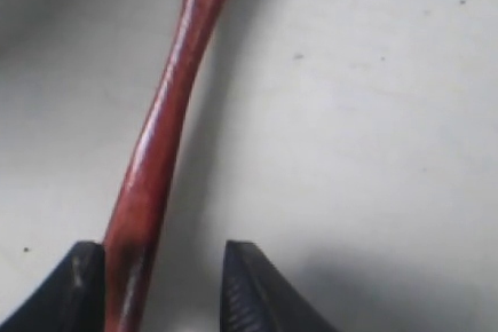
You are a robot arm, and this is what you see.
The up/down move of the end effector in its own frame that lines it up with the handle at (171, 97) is 0.035 metres up.
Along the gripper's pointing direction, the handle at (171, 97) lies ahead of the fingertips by 0.019 metres.
